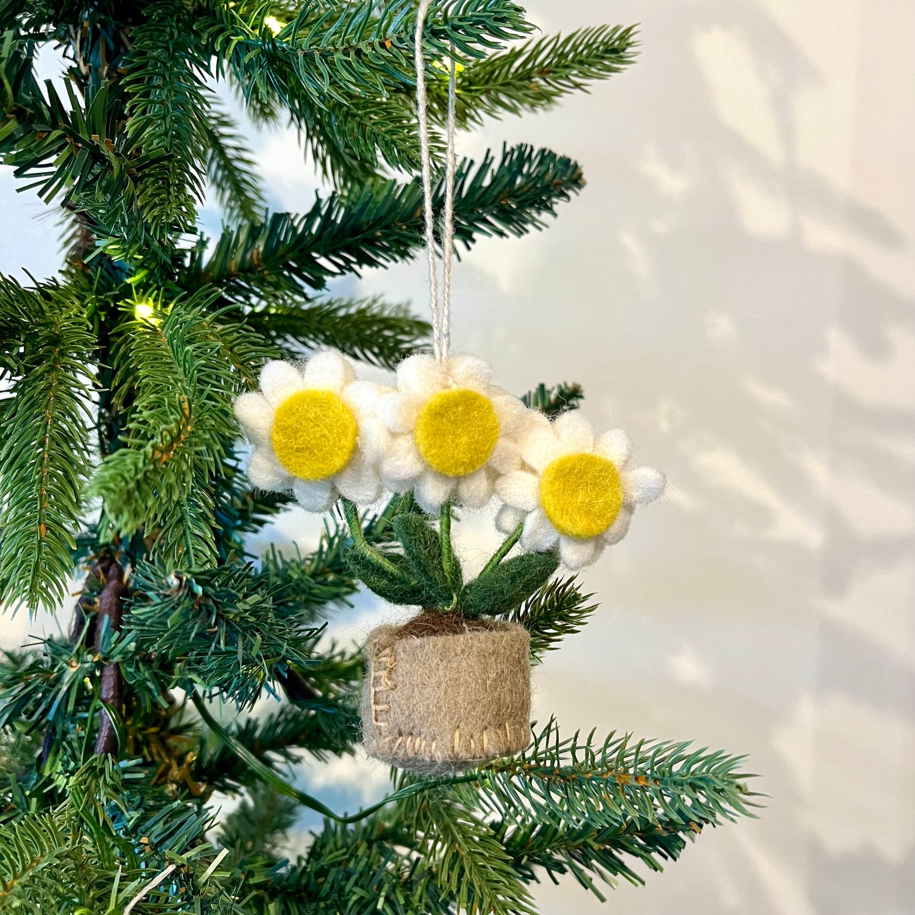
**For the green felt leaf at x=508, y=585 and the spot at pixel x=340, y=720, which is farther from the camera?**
the spot at pixel x=340, y=720

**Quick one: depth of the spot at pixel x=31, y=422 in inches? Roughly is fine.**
13 inches

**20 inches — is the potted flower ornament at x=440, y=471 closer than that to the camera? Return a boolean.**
true

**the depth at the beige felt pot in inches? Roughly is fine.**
13 inches

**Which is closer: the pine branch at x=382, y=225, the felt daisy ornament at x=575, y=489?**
the felt daisy ornament

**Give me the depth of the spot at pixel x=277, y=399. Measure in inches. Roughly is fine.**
13 inches

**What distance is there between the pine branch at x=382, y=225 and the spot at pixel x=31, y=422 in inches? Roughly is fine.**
5 inches

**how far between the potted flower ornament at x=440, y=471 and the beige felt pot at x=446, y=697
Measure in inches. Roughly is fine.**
2 inches

